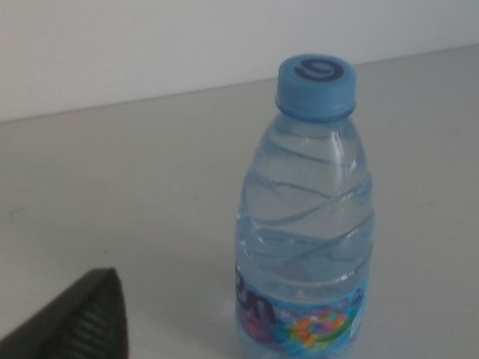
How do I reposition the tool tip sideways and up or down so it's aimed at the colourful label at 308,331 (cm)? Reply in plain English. The offset is 0.1 centimetres to the left and 12.0 centimetres down.
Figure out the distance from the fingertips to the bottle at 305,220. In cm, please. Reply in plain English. 14.0 centimetres, roughly.
